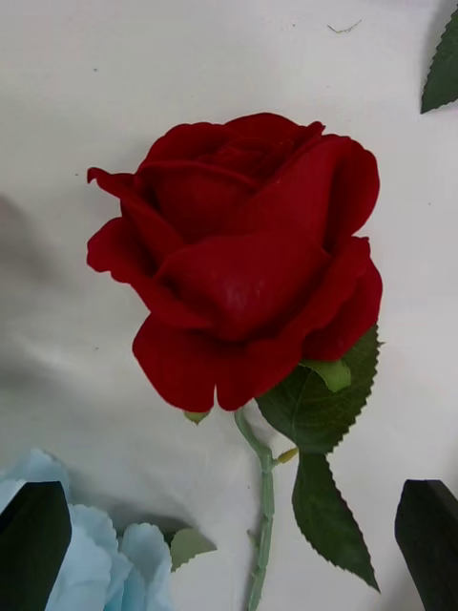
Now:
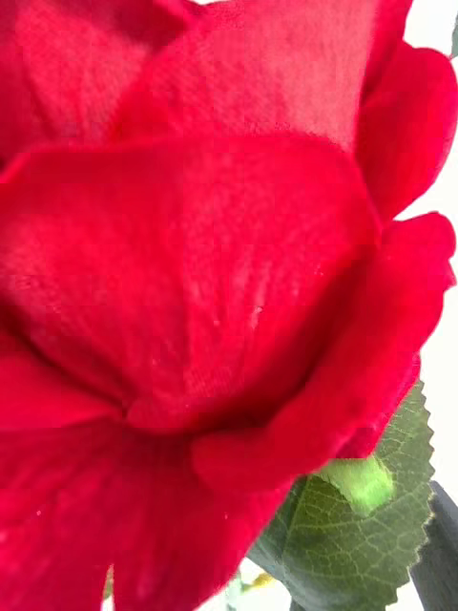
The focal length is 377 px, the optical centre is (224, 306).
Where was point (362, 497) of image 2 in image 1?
[332, 381]
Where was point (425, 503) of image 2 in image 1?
[368, 388]
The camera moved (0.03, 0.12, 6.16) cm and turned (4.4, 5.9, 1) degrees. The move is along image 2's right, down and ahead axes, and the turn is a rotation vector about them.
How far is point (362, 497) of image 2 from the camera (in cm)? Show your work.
Same point in image 1: (332, 381)
Lens distortion: small
Corrected for the turn = (332, 381) rotated by (-4.4, -5.9, -1) degrees = (294, 408)
Parallax in y = 408 - 497 = -89 px
Pixels from centre = 408 - 306 = 102 px
Depth = (focal length * move down - pixels from centre * move ahead) / parallax = (377 * 0.12 - 102 * 6.16) / (-89) = (45.24 - 628.32) / (-89) = -583.08 / (-89) = 6.6 cm
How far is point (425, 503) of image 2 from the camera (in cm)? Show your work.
Same point in image 1: (368, 388)
Lens distortion: small
Corrected for the turn = (368, 388) rotated by (-4.4, -5.9, -1) degrees = (329, 413)
Parallax in x = 329 - 425 = -96 px
Pixels from centre = 329 - 224 = 105 px
Depth = (focal length * move right - pixels from centre * move ahead) / parallax = (377 * 0.03 - 105 * 6.16) / (-96) = (11.31 - 646.8) / (-96) = -635.49 / (-96) = 6.6 cm
